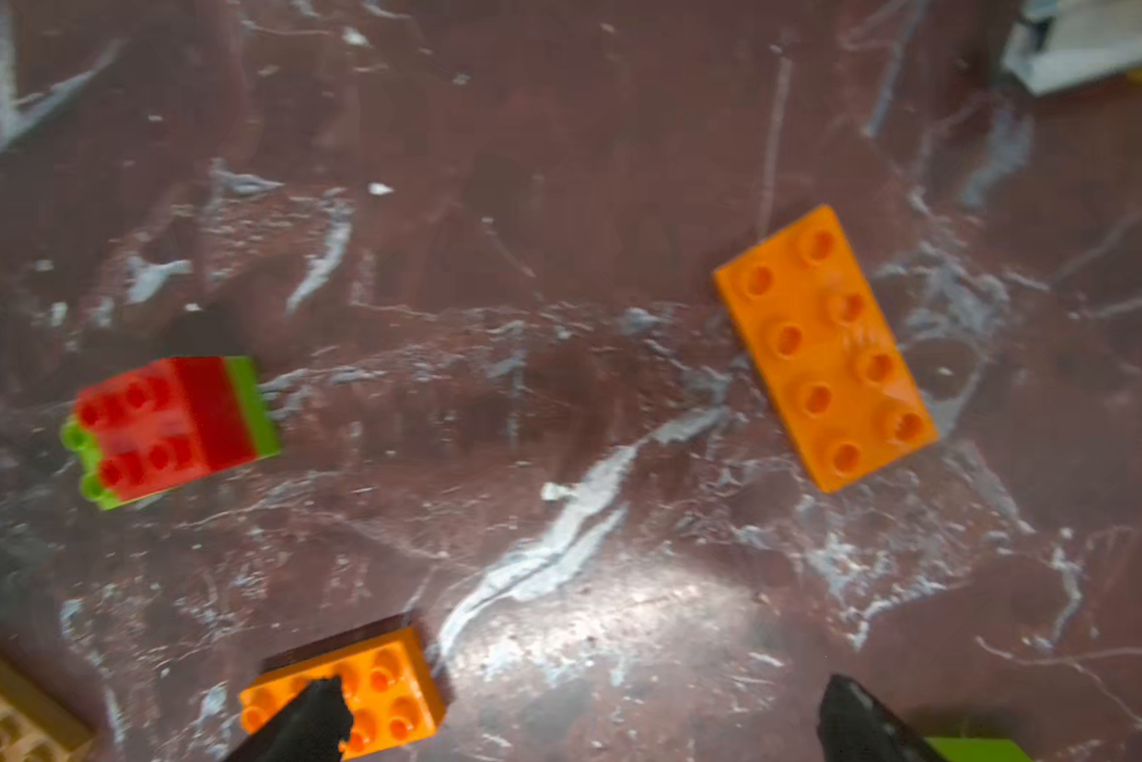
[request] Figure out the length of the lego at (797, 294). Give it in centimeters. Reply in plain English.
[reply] The estimate for the length of the lego at (797, 294) is 6.3 centimetres.
